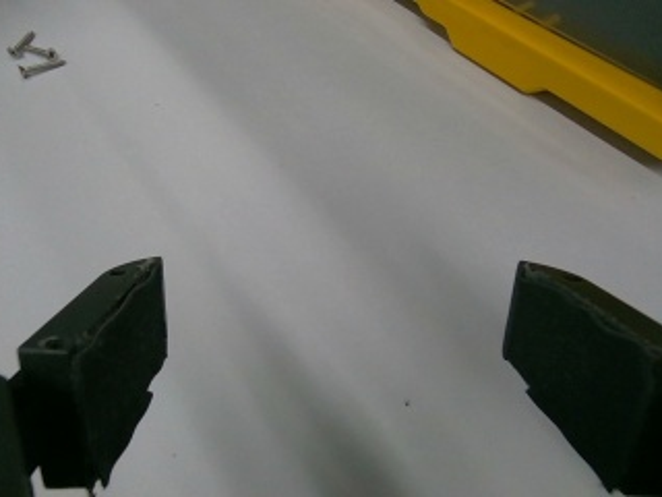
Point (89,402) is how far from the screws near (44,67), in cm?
The distance from the screws near (44,67) to point (89,402) is 25.6 cm.
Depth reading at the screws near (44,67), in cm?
The distance from the camera to the screws near (44,67) is 24.4 cm.
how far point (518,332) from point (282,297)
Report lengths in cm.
Measured point to point, point (518,332) and point (282,297) are 9.6 cm apart.
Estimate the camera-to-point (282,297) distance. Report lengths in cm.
Relative to the camera, point (282,297) sits at a depth of 17.1 cm.
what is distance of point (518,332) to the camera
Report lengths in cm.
The distance between the lens and point (518,332) is 9.3 cm.
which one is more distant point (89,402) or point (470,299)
Ranking point (89,402) and point (470,299) by depth, the farther comes out as point (470,299).
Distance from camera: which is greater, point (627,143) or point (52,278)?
Of point (627,143) and point (52,278), the one sitting further away is point (627,143).
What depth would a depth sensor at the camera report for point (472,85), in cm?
From where the picture was taken, point (472,85) is about 23.3 cm away.
